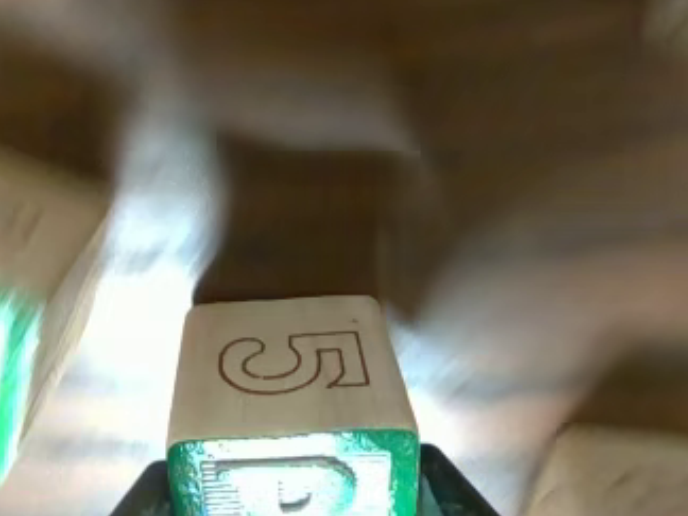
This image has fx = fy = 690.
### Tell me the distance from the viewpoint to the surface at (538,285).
10.8 cm

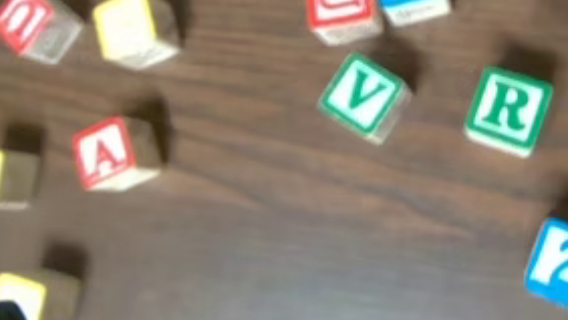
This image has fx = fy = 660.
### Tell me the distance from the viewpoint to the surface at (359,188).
32.1 cm

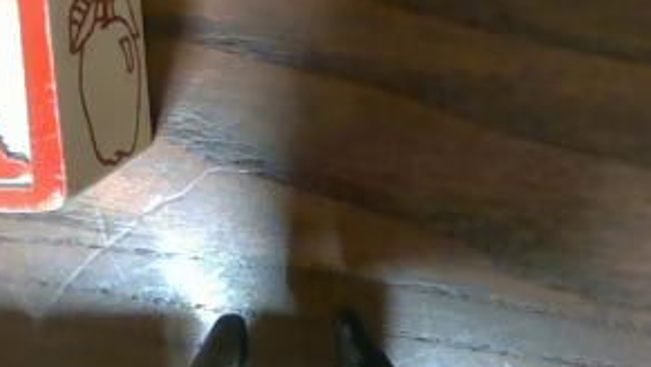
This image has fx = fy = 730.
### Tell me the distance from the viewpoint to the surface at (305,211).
11.1 cm

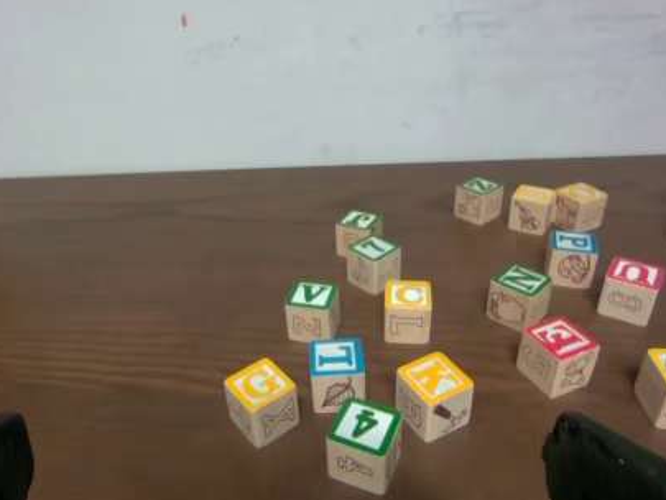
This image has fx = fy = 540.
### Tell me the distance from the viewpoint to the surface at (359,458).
25.5 cm

